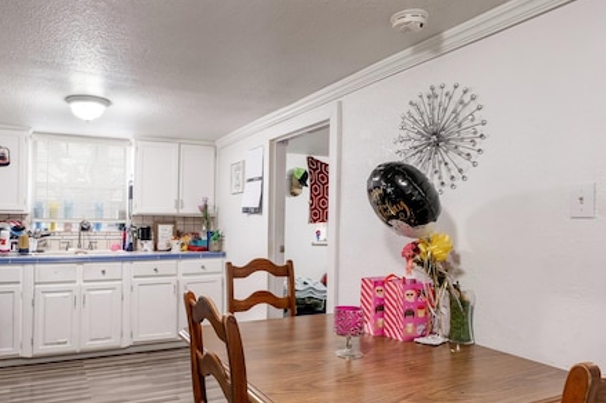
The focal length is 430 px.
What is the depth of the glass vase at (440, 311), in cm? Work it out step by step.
Edges: (441, 287), (442, 339)
True span ≈ 22.6 cm
Span in the image = sqrt((442 - 441)^2 + (339 - 287)^2) = 52 px
Depth = focal length * true span / span in the image = 430 * 22.6 / 52 = 186.9 cm
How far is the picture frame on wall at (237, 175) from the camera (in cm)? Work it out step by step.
Edges: (237, 162), (237, 194)
True span ≈ 31.4 cm
Span in the image = 194 - 162 = 32 px
Depth = focal length * true span / span in the image = 430 * 31.4 / 32 = 421.9 cm
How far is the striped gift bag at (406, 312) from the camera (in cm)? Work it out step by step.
Edges: (404, 276), (404, 341)
True span ≈ 27.9 cm
Span in the image = 341 - 276 = 65 px
Depth = focal length * true span / span in the image = 430 * 27.9 / 65 = 184.6 cm
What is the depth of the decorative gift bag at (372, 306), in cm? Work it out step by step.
Edges: (372, 276), (371, 335)
True span ≈ 26.3 cm
Span in the image = sqrt((372 - 371)^2 + (335 - 276)^2) = 59 px
Depth = focal length * true span / span in the image = 430 * 26.3 / 59 = 191.7 cm
